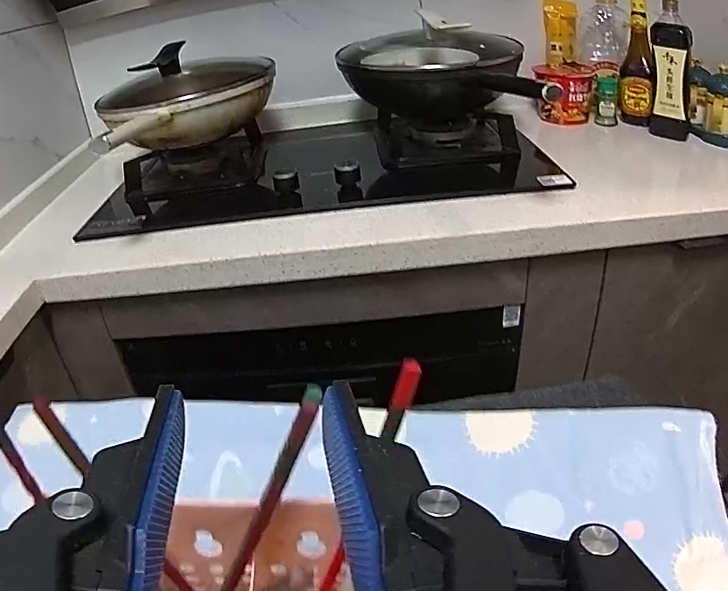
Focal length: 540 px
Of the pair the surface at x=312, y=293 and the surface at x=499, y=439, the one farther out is the surface at x=312, y=293.
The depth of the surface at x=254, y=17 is 102.6 cm.
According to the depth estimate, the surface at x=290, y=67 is 109.0 cm from the camera.
